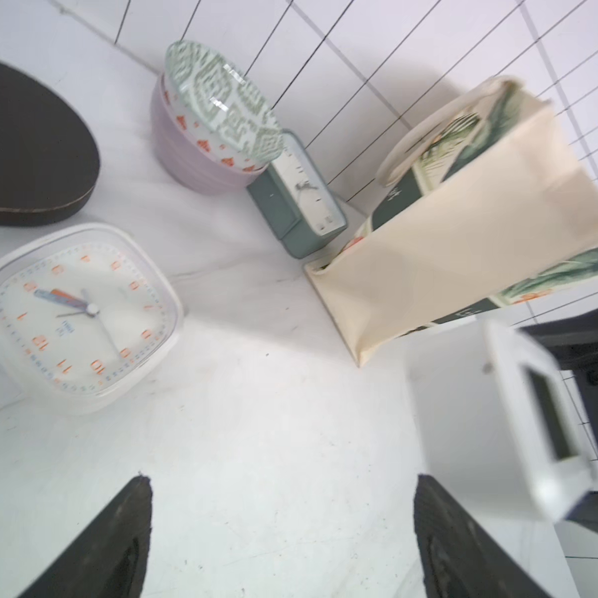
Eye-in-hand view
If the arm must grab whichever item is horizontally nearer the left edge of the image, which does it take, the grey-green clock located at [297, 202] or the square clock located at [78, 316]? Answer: the square clock
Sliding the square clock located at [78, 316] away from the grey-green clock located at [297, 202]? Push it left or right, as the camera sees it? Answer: left
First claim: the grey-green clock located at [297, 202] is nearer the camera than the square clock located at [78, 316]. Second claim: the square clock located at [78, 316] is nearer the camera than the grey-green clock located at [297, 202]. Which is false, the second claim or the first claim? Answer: the first claim
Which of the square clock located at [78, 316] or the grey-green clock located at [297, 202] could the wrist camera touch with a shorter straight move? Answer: the square clock
